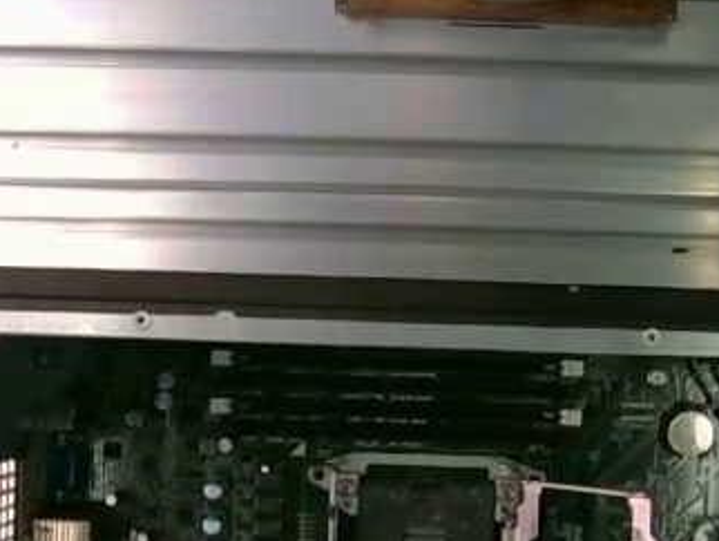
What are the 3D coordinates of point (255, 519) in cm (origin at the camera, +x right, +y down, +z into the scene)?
(-4.4, 10.7, 37.6)

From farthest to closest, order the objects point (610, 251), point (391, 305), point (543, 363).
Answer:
point (610, 251) → point (543, 363) → point (391, 305)

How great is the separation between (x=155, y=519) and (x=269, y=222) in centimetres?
14.3

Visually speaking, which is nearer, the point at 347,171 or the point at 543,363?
the point at 543,363

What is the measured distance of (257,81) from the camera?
16.74 inches

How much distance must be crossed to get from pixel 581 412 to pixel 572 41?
0.18 meters

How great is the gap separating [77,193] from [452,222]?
175mm

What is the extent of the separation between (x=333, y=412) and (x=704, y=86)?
0.751 ft

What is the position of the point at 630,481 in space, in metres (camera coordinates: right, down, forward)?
(0.118, 0.091, 0.372)

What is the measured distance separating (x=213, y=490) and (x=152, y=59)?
202mm

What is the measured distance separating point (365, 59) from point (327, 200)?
0.224ft

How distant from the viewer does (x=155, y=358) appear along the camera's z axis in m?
0.39

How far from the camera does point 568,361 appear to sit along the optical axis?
36.3 centimetres

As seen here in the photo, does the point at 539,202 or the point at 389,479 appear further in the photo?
the point at 539,202

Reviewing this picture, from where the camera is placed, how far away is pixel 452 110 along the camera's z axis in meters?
0.42

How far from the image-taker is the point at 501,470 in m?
0.37

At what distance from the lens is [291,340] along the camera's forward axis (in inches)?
9.41

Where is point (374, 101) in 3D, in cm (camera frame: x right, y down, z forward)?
(0.7, -7.8, 42.1)

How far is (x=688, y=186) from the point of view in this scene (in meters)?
0.41

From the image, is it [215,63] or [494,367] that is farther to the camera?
[215,63]

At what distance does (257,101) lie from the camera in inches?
16.70

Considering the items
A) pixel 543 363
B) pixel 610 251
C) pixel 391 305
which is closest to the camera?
pixel 391 305

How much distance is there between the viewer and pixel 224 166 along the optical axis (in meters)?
0.42
